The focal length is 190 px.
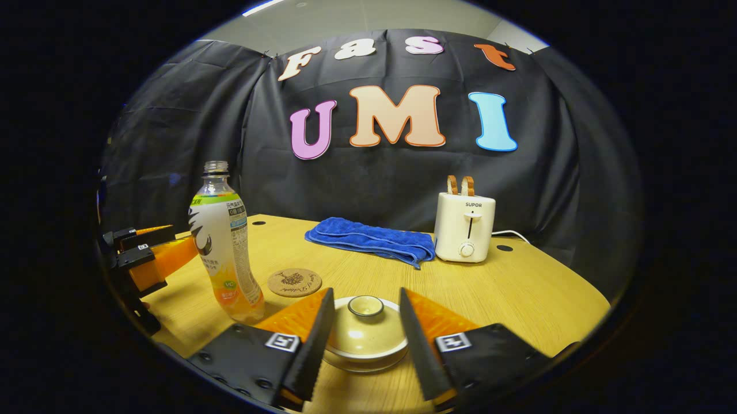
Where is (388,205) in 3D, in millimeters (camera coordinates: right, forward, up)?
(72, 722, 31)

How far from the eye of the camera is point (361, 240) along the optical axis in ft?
1.48

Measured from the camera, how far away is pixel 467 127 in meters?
0.59

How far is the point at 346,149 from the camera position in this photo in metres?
0.72

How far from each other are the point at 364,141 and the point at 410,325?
2.379ft

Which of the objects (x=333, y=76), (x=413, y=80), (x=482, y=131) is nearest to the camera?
(x=482, y=131)

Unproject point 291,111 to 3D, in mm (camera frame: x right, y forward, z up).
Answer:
(-423, 786, 612)

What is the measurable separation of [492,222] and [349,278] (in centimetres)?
32.8

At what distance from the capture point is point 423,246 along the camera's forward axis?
409 mm

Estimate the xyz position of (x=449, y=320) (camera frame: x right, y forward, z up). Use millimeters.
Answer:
(48, 87, -75)

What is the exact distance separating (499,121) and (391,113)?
0.46 m

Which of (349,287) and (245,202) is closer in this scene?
(349,287)

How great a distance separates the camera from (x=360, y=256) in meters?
0.41

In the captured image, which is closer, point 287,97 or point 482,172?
point 482,172

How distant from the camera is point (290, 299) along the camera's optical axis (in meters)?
0.22

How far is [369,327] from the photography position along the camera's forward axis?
114 mm

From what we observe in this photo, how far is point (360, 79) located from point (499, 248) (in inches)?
38.80

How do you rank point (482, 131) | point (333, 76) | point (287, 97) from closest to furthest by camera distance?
point (482, 131) → point (333, 76) → point (287, 97)

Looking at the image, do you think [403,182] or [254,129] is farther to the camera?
[254,129]

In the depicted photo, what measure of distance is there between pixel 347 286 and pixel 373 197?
0.49m

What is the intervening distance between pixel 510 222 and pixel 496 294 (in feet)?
1.45

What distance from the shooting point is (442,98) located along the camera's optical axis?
599mm

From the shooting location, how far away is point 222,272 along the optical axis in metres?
0.12
